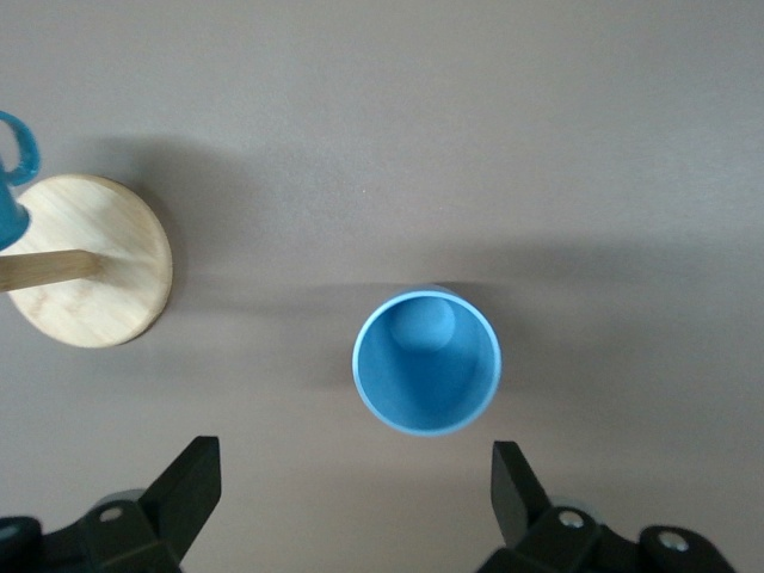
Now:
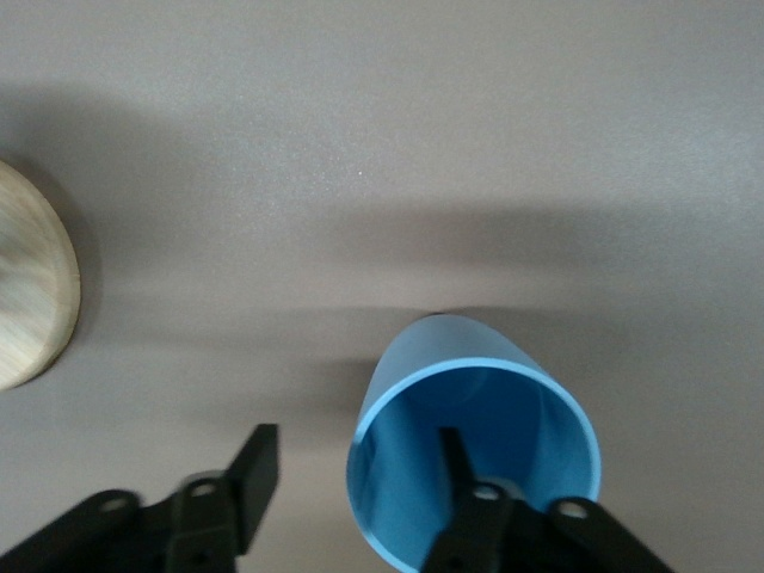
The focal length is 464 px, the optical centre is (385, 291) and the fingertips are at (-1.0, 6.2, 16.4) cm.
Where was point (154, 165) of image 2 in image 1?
[225, 188]
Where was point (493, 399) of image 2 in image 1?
[456, 345]
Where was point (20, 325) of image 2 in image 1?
[134, 297]
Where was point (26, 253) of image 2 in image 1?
[140, 247]
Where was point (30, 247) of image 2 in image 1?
[143, 243]
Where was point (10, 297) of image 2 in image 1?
[128, 278]
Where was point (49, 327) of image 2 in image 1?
[153, 298]
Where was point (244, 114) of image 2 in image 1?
[286, 153]
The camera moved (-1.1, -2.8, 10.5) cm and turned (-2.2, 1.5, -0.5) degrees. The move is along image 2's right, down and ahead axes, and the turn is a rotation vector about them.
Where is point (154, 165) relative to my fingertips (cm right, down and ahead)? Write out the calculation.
In image 1: (225, 188)
Lens distortion: small
With the camera's turn undone = (225, 188) rotated by (2.2, -1.5, 0.5) degrees = (211, 167)
Parallax in x = 211 − 154 = 57 px
Pixels from centre = 211 − 385 = -174 px
Depth = (focal length × move right − pixels from centre × move ahead) ÷ parallax = (464 × (-1.1) − (-174) × 10.5) ÷ 57 = (-510.4 − (-1827)) ÷ 57 = 1316.6 ÷ 57 = 23.1 cm
Right of the camera ≈ -11.6 cm
Down from the camera ≈ -6.4 cm
From the fingertips = (right, down, depth) − fingertips = (-11.6, -6.4, 23.1) − (-1.0, 6.2, 16.4) = (-10.6, -12.6, 6.7) cm
Would the fingertips close on that exact spot? no
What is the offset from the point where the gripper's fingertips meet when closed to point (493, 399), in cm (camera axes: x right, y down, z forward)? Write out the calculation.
In image 1: (456, 345)
Lens distortion: small
With the camera's turn undone = (456, 345) rotated by (2.2, -1.5, 0.5) degrees = (443, 327)
Parallax in y = 327 − 399 = -72 px
Pixels from centre = 327 − 291 = 36 px
Depth = (focal length × move down − pixels from centre × move ahead) ÷ parallax = (464 × (-2.8) − 36 × 10.5) ÷ (-72) = (-1299.2 − 378) ÷ (-72) = -1677.2 ÷ (-72) = 23.3 cm
Right of the camera = (x − centre x) × depth ÷ focal length = (493 − 385) × 23.3 ÷ 464 = 5.4 cm
Down from the camera = (y − centre y) × depth ÷ focal length = (399 − 291) × 23.3 ÷ 464 = 5.4 cm
From the fingertips = (right, down, depth) − fingertips = (5.4, 5.4, 23.3) − (-1.0, 6.2, 16.4) = (6.4, -0.8, 6.9) cm
Would the fingertips close on that exact spot? no
